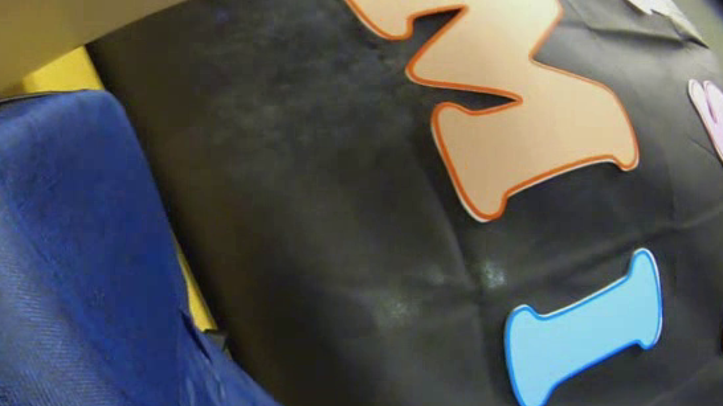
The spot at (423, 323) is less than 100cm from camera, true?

Yes.

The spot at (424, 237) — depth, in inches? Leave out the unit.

20.4

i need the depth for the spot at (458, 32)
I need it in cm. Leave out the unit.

49.3

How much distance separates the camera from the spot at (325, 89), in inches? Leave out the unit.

20.5

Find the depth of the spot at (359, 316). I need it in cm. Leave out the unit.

51.3

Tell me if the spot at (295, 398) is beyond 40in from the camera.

No.

